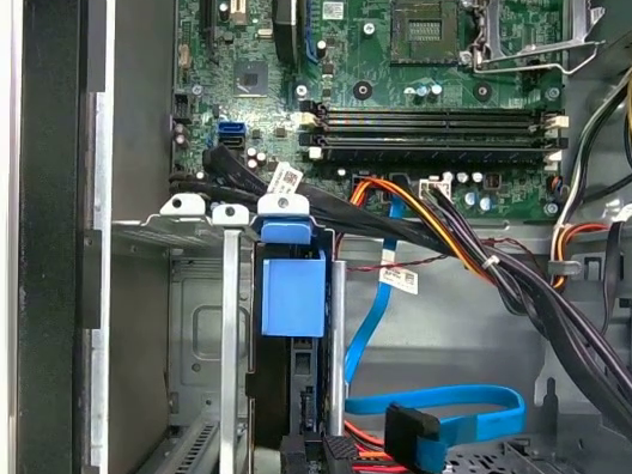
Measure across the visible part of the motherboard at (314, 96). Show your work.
True span ≈ 24.7 cm
Endpoints: (174, 92), (563, 104)
Apparent span = √((563 - 174)² + (104 - 92)²) = 389 px
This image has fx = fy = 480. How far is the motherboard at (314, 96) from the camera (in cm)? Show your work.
Distance = focal length · true span / apparent span = 480 · 24.7 / 389 = 30.5 cm
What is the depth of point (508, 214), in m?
0.299
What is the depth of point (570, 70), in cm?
28.5
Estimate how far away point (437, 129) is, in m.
0.291
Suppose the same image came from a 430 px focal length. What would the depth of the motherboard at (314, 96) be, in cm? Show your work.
Distance = focal length · true span / apparent span = 430 · 24.7 / 389 = 27.3 cm
